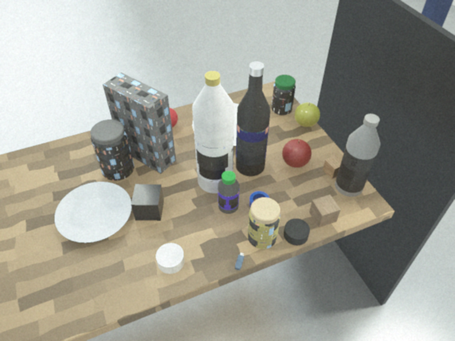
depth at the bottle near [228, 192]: 90.9 cm
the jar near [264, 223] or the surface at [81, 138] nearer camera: The jar near [264, 223]
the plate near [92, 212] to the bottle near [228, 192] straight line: 32.4 cm
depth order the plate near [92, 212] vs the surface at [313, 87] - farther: The surface at [313, 87]
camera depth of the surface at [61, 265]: 87.4 cm
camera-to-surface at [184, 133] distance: 115.1 cm
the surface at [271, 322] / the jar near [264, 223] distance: 77.5 cm
